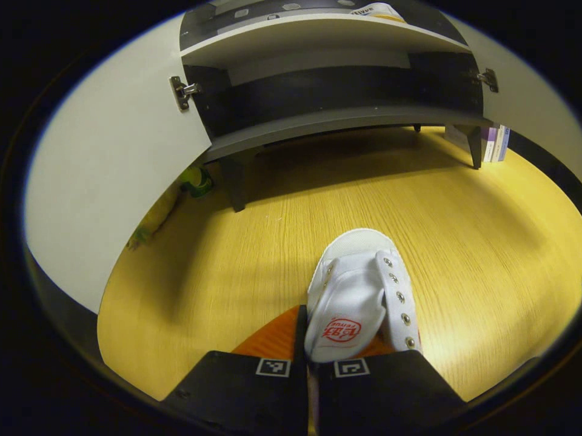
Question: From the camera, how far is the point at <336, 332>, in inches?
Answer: Roughly 3.5 in.

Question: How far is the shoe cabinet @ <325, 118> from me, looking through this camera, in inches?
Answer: Maybe 7.9 in.

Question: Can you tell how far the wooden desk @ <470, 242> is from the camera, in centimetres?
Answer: Roughly 15.7 cm from the viewpoint.

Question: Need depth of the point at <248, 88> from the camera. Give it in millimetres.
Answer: Close to 370 mm.

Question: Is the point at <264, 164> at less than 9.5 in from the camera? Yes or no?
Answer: no

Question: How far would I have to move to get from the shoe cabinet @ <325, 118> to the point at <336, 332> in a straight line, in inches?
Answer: Roughly 9.4 in in a straight line.

